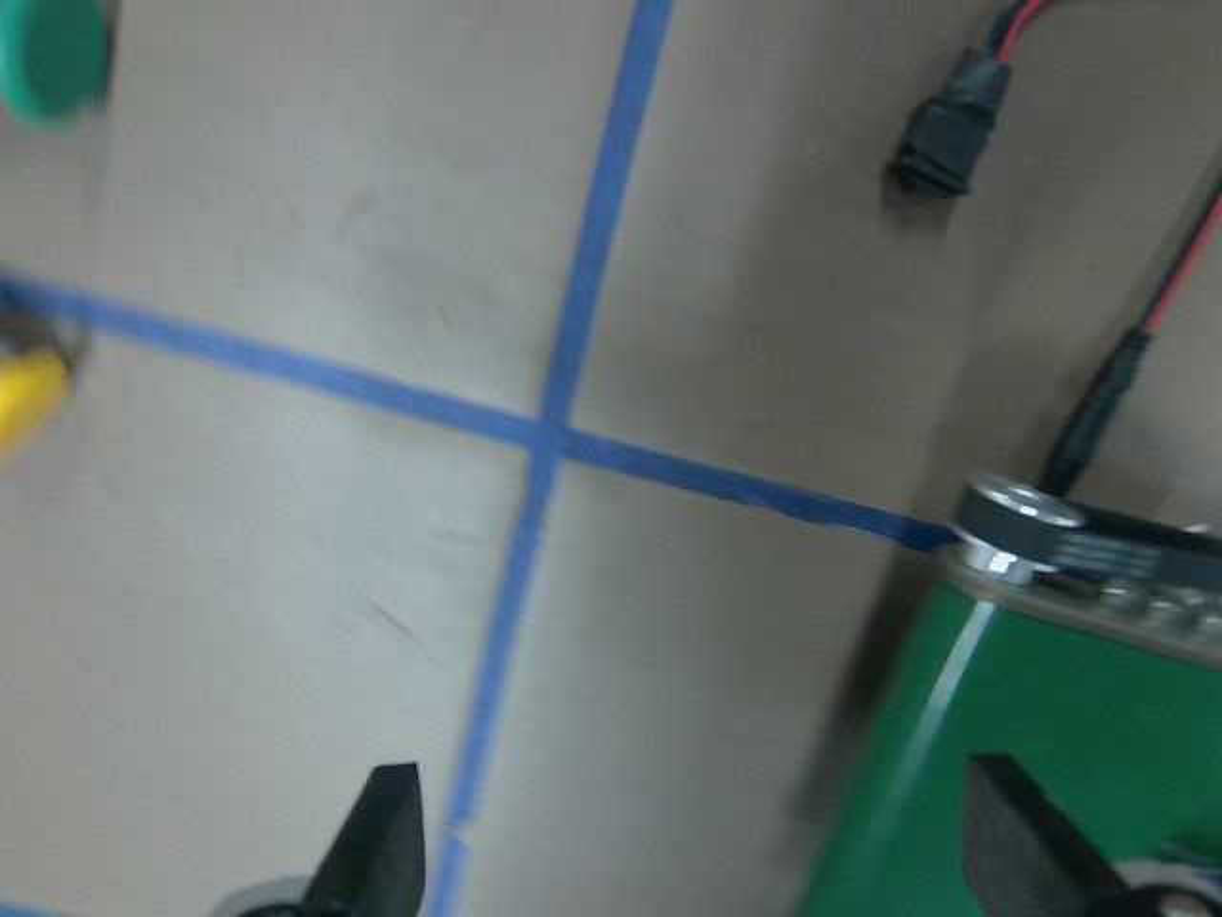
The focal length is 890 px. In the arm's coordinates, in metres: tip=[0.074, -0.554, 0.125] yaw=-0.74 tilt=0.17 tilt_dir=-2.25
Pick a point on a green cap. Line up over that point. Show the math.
Green cap: at (52, 39)
Going straight down, the gripper lands at: (651, 521)
Gap right in the picture: about -0.151 m
Gap up in the picture: about 0.143 m
Picture right, in the arm's axes = (cos(yaw), sin(yaw)) = (cos(-0.74), sin(-0.74)) = (0.738, -0.674)
Picture up, in the arm's axes = (-sin(yaw), cos(yaw)) = (0.674, 0.738)
Move = gap right * picture right + gap up * picture up = -0.151 * (0.738, -0.674) + 0.143 * (0.674, 0.738) = (-0.015, 0.207) m
New position = tip + move = (0.074, -0.554) + (-0.015, 0.207) = (0.059, -0.347) m
Distance to move = sqrt((-0.015)^2 + 0.207^2) = 0.208 m
Lined up already (within 0.02 m)? 0.208 >= 0.02, so no
